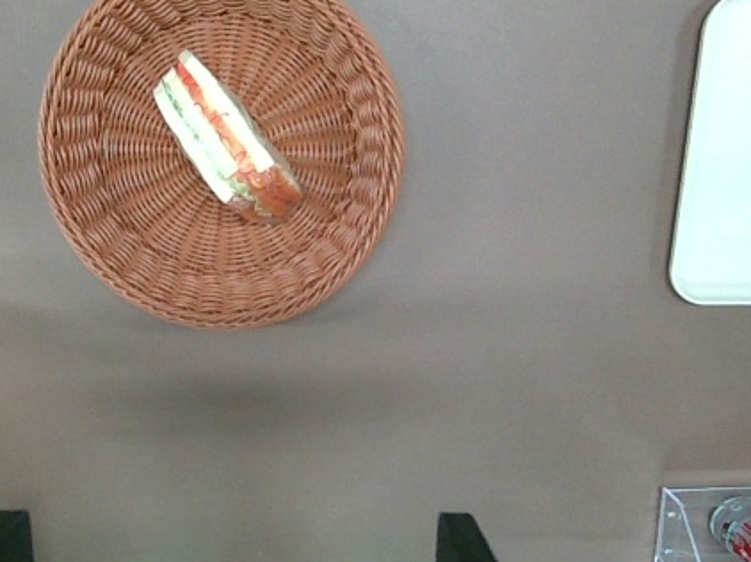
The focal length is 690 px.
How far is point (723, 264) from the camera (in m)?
0.62
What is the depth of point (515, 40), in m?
0.58
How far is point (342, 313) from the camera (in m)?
0.64
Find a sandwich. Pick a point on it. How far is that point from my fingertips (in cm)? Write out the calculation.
Where the fingertips would meet: pixel (240, 523), depth ≈ 16.3 cm
Sandwich: pixel (248, 176), depth ≈ 48.4 cm
Forward = object depth - fingertip depth = 48.4 - 16.3 = 32.1 cm
Right of the fingertips ≈ -1.8 cm
Down from the fingertips ≈ -14.0 cm
Total distance = √(forward² + right² + down²) = √(32.1² + (-1.8)² + (-14.0)²) = 35.1 cm
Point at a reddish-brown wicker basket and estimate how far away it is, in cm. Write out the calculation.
Position in the image: (276, 36)
Edges: (40, 140), (403, 140)
Apparent size = 403 - 40 = 363 px
Actual size ≈ 28.9 cm
Depth = focal length · actual size / apparent size = 690 · 28.9 / 363 = 54.9 cm
